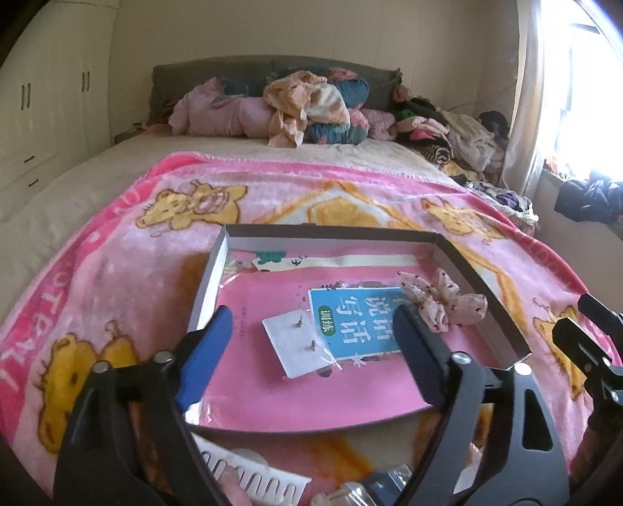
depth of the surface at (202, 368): 73 mm
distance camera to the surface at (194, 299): 217 mm
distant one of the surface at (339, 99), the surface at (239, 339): the surface at (339, 99)
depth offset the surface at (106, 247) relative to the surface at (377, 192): -275 mm
